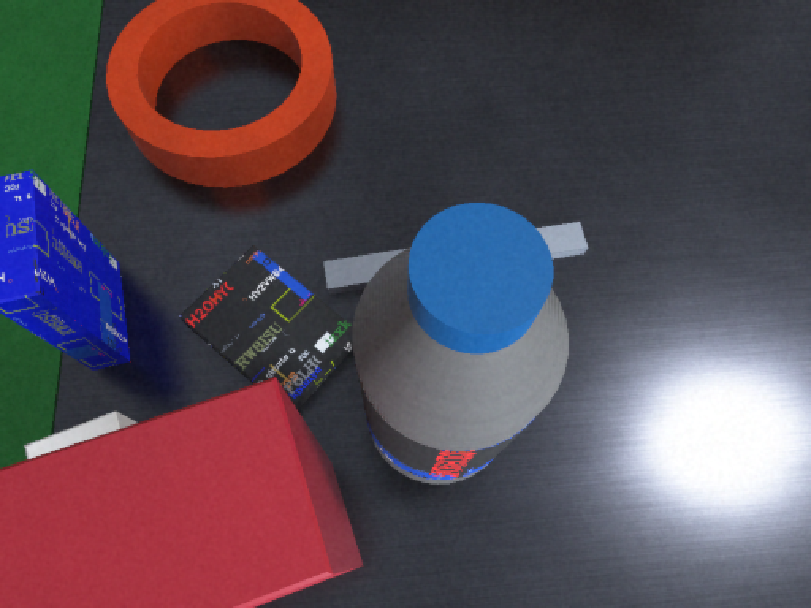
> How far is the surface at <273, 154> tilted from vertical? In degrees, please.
0
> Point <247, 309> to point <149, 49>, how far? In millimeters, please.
142
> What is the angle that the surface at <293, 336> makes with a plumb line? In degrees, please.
90
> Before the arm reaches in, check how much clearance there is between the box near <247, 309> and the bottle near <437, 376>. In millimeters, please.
15
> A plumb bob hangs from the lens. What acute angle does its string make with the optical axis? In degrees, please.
22
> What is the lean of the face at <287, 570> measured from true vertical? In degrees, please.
90
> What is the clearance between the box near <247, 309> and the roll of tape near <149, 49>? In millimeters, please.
38
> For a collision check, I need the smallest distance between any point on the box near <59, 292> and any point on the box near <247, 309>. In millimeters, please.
24
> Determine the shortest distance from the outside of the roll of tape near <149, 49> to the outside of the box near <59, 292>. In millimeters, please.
49
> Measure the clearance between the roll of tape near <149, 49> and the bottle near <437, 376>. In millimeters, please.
106
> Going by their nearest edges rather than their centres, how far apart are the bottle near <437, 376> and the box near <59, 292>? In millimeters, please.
101
